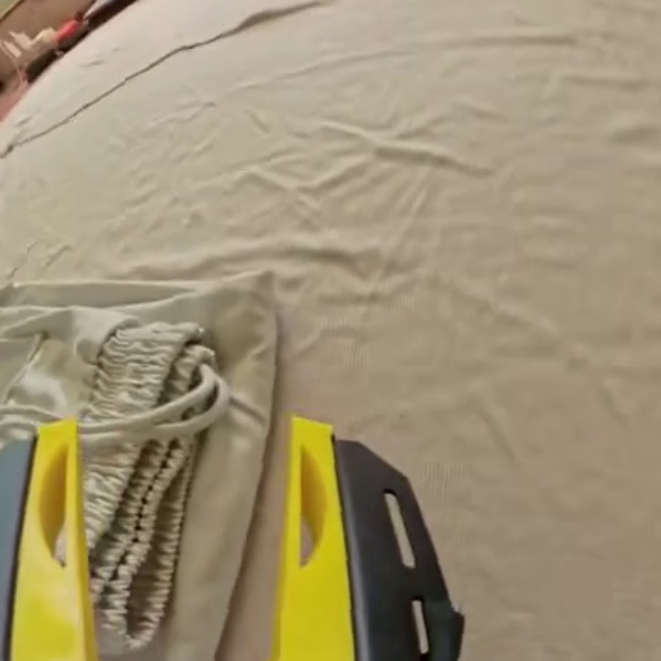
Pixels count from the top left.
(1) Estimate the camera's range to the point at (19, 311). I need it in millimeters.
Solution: It's 273mm away.
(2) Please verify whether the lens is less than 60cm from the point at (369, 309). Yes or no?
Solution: Yes.
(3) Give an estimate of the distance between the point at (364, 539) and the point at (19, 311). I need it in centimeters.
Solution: That's roughly 31.9cm.
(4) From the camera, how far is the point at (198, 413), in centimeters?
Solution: The point at (198, 413) sits about 20.2cm away.
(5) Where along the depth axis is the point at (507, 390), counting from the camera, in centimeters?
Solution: Somewhere near 19.9cm.
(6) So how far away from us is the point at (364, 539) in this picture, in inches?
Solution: It's roughly 3.2in from the lens.
